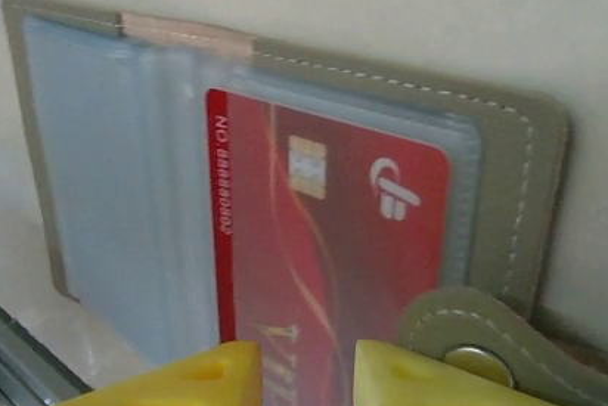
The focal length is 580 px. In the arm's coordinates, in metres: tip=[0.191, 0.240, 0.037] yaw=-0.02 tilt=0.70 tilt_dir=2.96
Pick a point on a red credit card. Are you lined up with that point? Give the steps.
Red credit card: at (328, 207)
Where the gripper would land if lowered vertically: (373, 317)
Offset right in the image ≈ -0.010 m
Offset up in the image ≈ 0.020 m
Image right, in the arm's axes = (cos(yaw), sin(yaw)) = (cos(-0.02), sin(-0.02)) = (1.000, -0.020)
Image up, in the arm's axes = (-sin(yaw), cos(yaw)) = (0.020, 1.000)
Move = offset right · image right + offset up · image up = -0.010 · (1.000, -0.020) + 0.020 · (0.020, 1.000) = (-0.010, 0.020) m
Goal = tip + move = (0.191, 0.240) + (-0.010, 0.020) = (0.181, 0.260) m
Distance to move = √((-0.010)² + 0.020²) = 0.022 m
Lined up (within 0.02 m)? 0.022 ≥ 0.02, so no
